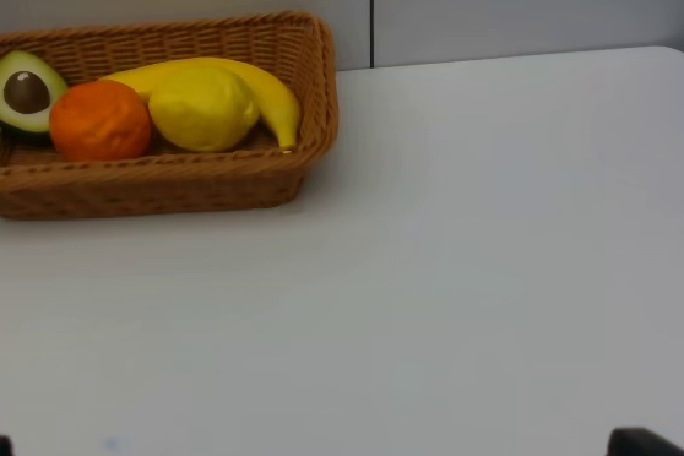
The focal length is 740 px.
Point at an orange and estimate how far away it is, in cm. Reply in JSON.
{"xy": [99, 120], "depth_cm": 53.8}
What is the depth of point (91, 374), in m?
0.466
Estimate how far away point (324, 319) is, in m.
0.479
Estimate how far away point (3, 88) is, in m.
0.573
